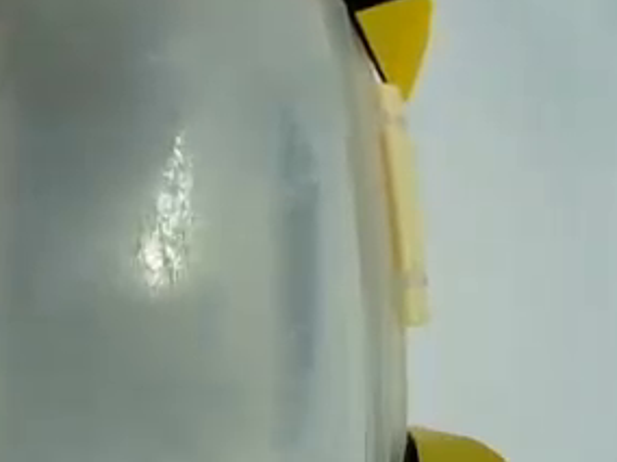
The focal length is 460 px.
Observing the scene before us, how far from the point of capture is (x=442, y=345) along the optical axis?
0.19 meters

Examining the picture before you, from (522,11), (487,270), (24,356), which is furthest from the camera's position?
(522,11)

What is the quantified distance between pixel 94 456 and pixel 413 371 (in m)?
0.13

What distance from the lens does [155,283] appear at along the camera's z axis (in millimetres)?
108

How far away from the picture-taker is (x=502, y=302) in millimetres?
209

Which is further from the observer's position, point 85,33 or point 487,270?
point 487,270

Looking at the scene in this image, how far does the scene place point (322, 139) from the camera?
0.13m

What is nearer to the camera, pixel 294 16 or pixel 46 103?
pixel 46 103

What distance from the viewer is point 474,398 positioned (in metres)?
0.20

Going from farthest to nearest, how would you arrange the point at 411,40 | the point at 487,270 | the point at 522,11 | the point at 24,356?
the point at 522,11 → the point at 487,270 → the point at 411,40 → the point at 24,356

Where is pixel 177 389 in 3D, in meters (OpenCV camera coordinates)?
(-0.030, 0.039, 0.103)

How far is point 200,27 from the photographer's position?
0.12 meters

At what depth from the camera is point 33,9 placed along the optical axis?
0.10 m

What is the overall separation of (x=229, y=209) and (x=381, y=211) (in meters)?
0.04

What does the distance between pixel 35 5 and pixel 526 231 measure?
235mm

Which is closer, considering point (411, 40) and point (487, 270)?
point (411, 40)

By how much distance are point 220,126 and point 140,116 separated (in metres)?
0.02

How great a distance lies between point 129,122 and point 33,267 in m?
0.05

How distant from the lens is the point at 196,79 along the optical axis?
4.74 inches

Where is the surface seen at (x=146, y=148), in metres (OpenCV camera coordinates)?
(-0.042, -0.022, 0.113)

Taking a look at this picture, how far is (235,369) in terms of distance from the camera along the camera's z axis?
0.358ft

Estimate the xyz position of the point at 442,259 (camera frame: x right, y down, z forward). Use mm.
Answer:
(60, 12, 200)

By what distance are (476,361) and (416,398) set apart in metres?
0.04
